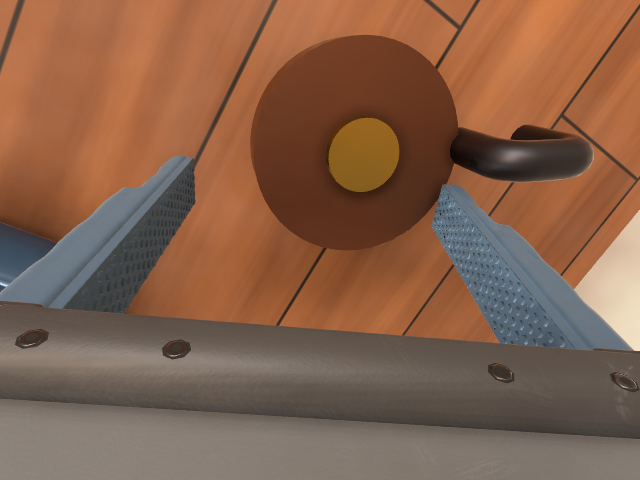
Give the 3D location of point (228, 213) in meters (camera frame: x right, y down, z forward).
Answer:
(-0.057, -0.017, 0.255)

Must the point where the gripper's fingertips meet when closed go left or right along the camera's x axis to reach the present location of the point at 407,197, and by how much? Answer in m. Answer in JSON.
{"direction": "right", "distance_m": 0.045}

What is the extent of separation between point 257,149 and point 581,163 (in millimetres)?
140

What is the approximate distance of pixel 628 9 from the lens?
0.860 ft

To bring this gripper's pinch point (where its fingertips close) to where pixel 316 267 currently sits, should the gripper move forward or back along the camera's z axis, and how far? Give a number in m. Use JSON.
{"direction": "forward", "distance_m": 0.079}

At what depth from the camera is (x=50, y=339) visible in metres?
0.07

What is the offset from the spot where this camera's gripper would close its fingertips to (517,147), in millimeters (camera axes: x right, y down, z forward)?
(84, -15, -36)

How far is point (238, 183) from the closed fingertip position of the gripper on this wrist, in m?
0.07

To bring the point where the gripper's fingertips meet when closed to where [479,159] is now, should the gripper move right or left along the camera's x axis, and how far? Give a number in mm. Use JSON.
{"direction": "right", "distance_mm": 71}

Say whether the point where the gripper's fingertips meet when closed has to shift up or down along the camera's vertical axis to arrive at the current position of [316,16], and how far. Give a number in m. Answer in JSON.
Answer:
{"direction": "up", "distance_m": 0.098}

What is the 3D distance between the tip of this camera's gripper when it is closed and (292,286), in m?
0.10

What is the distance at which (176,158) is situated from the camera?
0.626 feet

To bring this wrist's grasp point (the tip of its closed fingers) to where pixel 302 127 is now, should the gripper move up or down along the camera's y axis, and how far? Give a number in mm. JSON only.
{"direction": "up", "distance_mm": 26}

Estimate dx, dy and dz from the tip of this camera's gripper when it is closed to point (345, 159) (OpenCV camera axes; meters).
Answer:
(0.013, -0.013, -0.021)

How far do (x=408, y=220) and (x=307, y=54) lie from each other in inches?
3.72

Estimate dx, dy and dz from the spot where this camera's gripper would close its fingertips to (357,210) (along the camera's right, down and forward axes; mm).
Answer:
(20, 9, -4)

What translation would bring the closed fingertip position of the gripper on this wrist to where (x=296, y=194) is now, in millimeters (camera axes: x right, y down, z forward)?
(-10, 2, -14)

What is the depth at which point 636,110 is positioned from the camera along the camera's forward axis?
0.967ft

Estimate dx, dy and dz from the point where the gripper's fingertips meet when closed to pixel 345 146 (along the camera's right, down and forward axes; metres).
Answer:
(0.012, -0.018, -0.023)

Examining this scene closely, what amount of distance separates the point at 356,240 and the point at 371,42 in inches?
3.61
